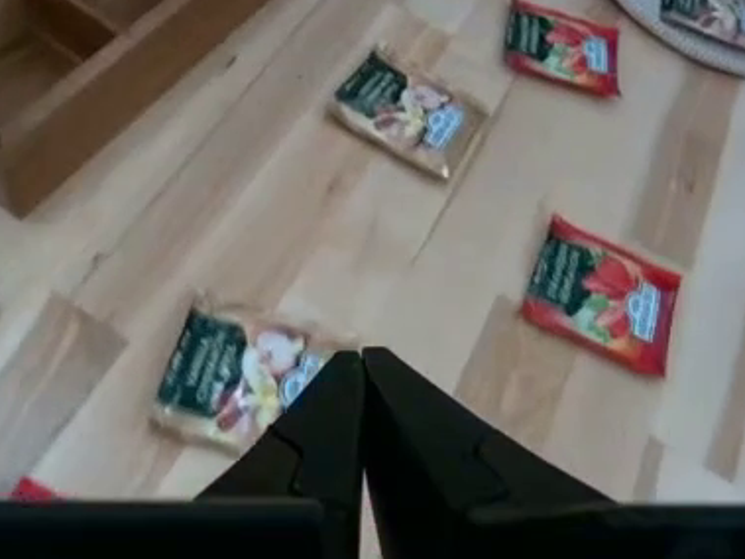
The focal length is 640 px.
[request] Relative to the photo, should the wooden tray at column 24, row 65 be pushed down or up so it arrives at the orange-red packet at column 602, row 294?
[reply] Down.
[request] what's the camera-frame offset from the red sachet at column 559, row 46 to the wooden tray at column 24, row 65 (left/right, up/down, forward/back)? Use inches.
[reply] 11.7in to the left, 1.5in down, 3.2in back.
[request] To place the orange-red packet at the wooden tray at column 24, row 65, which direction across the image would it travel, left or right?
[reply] Left.
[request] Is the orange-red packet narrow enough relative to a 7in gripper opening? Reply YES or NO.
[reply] YES.
